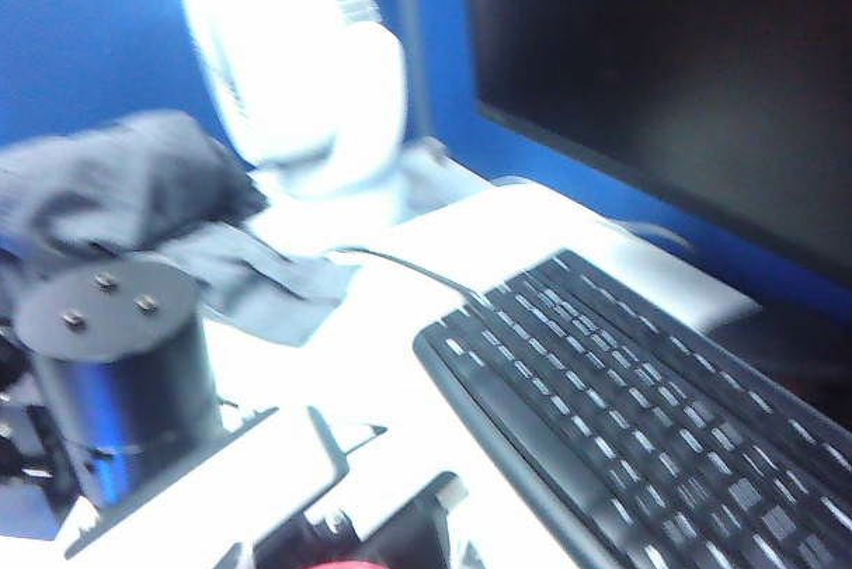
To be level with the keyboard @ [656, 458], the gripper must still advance 19.3 centimetres.
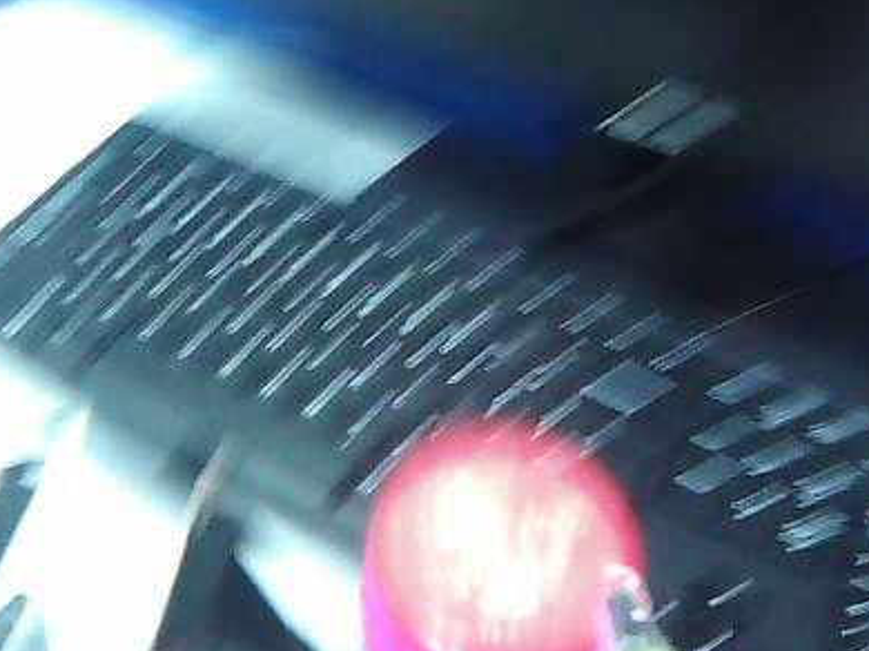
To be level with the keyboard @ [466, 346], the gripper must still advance 25.7 centimetres.
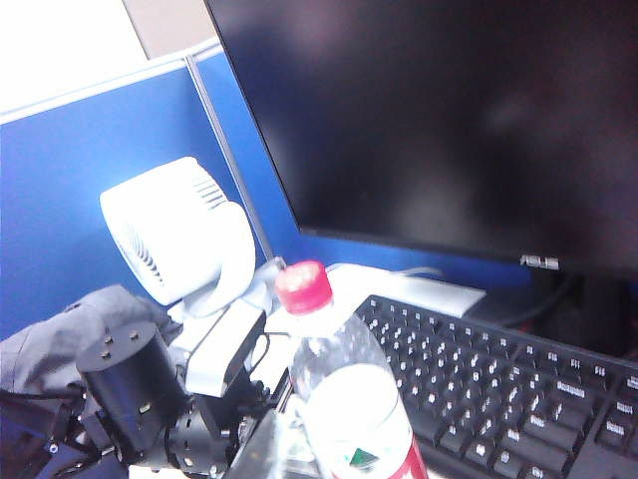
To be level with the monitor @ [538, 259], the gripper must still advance 23.8 centimetres.
